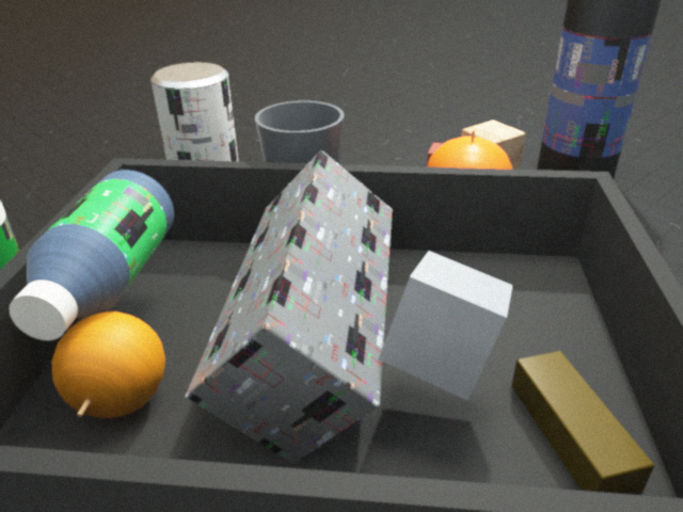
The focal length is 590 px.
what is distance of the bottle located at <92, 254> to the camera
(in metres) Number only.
0.33
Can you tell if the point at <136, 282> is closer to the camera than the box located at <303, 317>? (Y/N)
N
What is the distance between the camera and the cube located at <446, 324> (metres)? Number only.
0.30
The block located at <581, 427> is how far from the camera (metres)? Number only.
0.31
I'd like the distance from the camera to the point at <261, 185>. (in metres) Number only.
0.48
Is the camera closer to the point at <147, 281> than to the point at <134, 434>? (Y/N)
N
